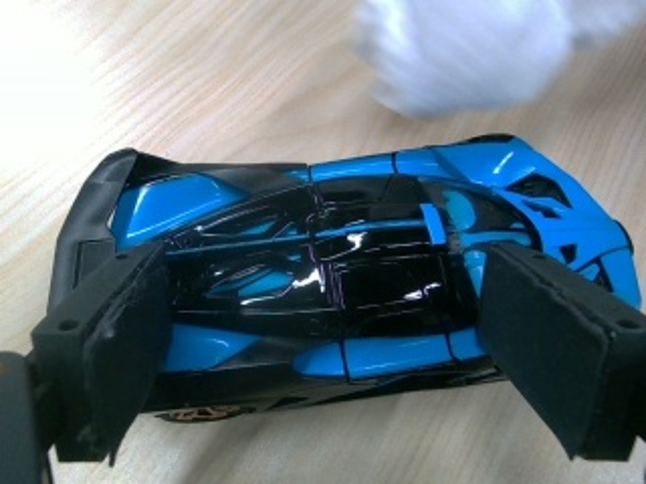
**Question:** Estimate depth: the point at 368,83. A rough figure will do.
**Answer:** 18 centimetres.

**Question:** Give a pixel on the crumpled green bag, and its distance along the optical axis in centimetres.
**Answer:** No crumpled green bag in view.

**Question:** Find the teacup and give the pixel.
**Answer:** No teacup in view.

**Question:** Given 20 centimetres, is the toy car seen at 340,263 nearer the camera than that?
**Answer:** Yes.

